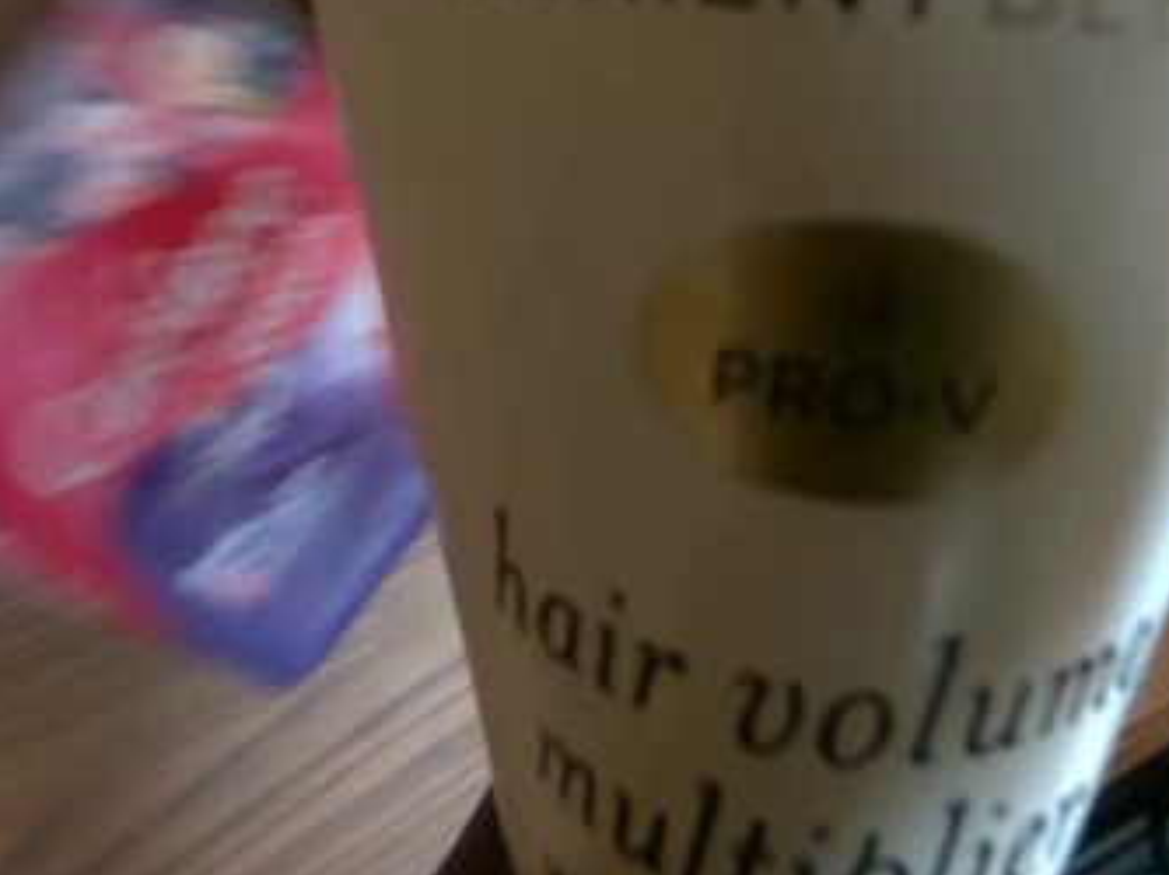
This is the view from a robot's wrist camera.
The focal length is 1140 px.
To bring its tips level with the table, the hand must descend 22.2 cm.
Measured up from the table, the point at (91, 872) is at 0.0 cm.
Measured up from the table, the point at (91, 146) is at 5.7 cm.
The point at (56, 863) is 0.0 cm above the table.
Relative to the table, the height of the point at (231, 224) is 6.0 cm.
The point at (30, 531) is 5.7 cm above the table.
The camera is 29.8 cm above the table.
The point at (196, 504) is 6.0 cm above the table.
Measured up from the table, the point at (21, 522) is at 5.7 cm.
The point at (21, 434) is 5.8 cm above the table.
